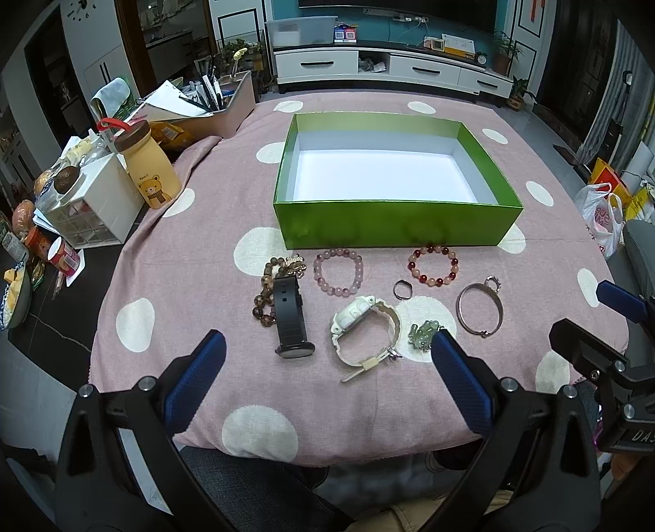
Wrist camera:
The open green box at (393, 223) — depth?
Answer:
about 24.5 centimetres
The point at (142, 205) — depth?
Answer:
about 34.7 centimetres
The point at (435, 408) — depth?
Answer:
about 18.4 centimetres
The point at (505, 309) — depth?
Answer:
about 23.0 centimetres
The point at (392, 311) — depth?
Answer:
about 21.7 centimetres
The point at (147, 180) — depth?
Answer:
about 29.4 centimetres
